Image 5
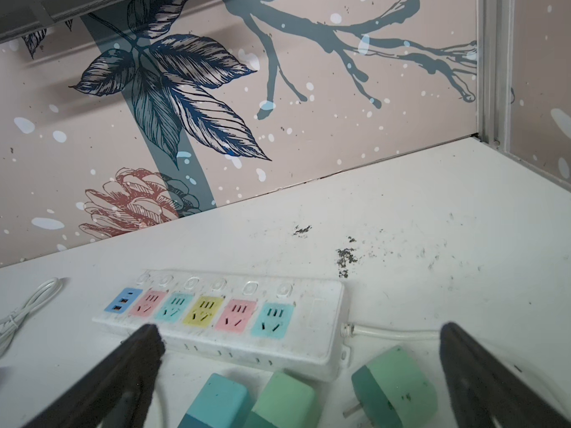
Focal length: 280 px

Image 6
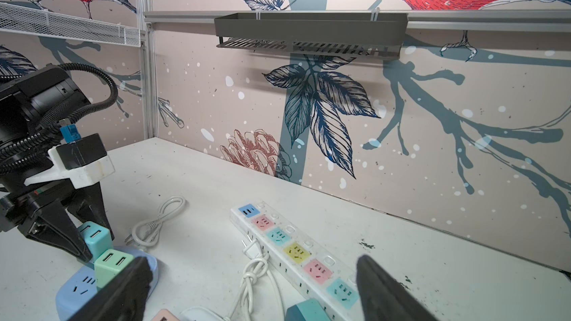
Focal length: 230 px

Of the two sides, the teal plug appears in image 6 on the left.
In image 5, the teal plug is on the right.
